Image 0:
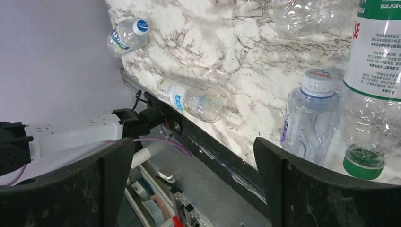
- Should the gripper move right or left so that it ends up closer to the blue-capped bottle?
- Left
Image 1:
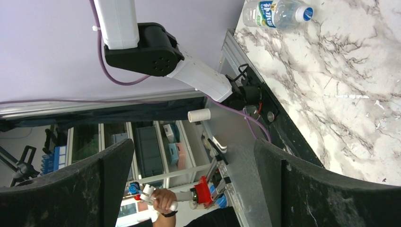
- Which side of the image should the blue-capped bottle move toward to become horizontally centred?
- Left
